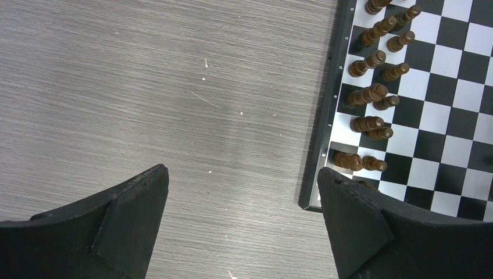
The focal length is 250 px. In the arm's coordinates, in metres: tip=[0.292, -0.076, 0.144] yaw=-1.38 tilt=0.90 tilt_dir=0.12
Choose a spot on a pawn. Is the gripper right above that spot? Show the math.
Pawn: pixel (390, 74)
Going straight down, the gripper lands at: (234, 160)
Offset right in the image ≈ 0.161 m
Offset up in the image ≈ 0.090 m
Image right, in the arm's axes = (cos(yaw), sin(yaw)) = (cos(-1.38), sin(-1.38)) = (0.190, -0.982)
Image up, in the arm's axes = (-sin(yaw), cos(yaw)) = (0.982, 0.190)
Move = offset right × image right + offset up × image up = 0.161 × (0.190, -0.982) + 0.090 × (0.982, 0.190) = (0.119, -0.141) m
Target = tip + move = (0.292, -0.076) + (0.119, -0.141) = (0.411, -0.217) m
Length of the move = √(0.119² + (-0.141)²) = 0.185 m
Lined up (within 0.02 m)? 0.185 ≥ 0.02, so no
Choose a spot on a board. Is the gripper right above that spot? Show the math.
Board: pixel (437, 152)
Going straight down, the gripper lands at: (234, 160)
Offset right in the image ≈ 0.223 m
Offset up in the image ≈ 0.008 m
Image right, in the arm's axes = (cos(yaw), sin(yaw)) = (cos(-1.38), sin(-1.38)) = (0.190, -0.982)
Image up, in the arm's axes = (-sin(yaw), cos(yaw)) = (0.982, 0.190)
Move = offset right × image right + offset up × image up = 0.223 × (0.190, -0.982) + 0.008 × (0.982, 0.190) = (0.050, -0.217) m
Target = tip + move = (0.292, -0.076) + (0.050, -0.217) = (0.342, -0.293) m
Length of the move = √(0.050² + (-0.217)²) = 0.223 m
Lined up (within 0.02 m)? 0.223 ≥ 0.02, so no
